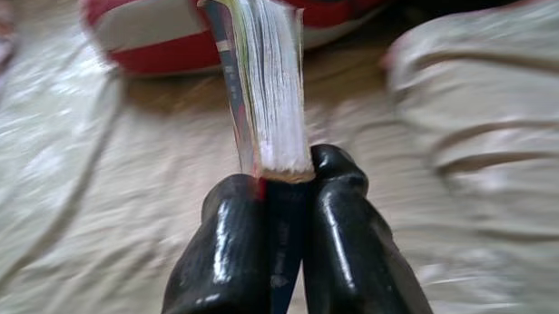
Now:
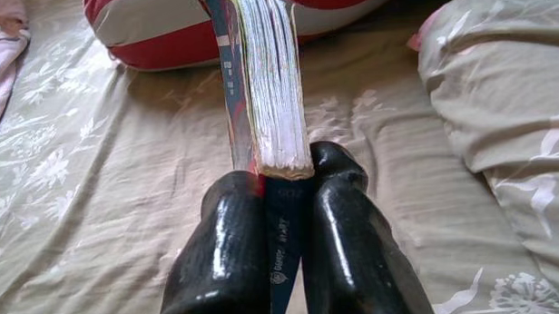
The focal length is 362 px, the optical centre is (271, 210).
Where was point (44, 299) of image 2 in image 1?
[43, 281]
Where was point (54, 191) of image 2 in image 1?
[48, 184]
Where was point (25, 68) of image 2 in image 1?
[13, 70]
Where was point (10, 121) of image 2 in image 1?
[0, 118]
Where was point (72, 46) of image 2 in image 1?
[62, 51]
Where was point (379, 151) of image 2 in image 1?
[357, 152]
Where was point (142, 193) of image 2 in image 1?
[138, 186]
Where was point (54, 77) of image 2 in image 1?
[45, 79]
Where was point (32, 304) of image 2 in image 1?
[30, 287]
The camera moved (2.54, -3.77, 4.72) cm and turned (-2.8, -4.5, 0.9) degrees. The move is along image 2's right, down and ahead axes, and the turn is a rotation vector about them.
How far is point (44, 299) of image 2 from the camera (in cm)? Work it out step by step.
Same point in image 1: (43, 281)
Lens distortion: small
Without the rotation = (43, 281) rotated by (2.8, 4.5, -0.9) degrees = (84, 263)
Disparity in x = 84 - 44 = 40 px
Pixels from centre = 84 - 271 = -187 px
Depth = (focal length × move right - pixels from centre × move ahead) / disparity = (362 × 2.54 - (-187) × 4.72) / 40 = (919.48 - (-882.64)) / 40 = 1802.12 / 40 = 45.1 cm
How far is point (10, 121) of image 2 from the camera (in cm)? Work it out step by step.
Same point in image 1: (0, 118)
Lens distortion: small
Without the rotation = (0, 118) rotated by (2.8, 4.5, -0.9) degrees = (37, 108)
Disparity in x = 37 - 10 = 27 px
Pixels from centre = 37 - 271 = -234 px
Depth = (focal length × move right - pixels from centre × move ahead) / disparity = (362 × 2.54 - (-234) × 4.72) / 27 = (919.48 - (-1104.48)) / 27 = 2023.96 / 27 = 75.0 cm
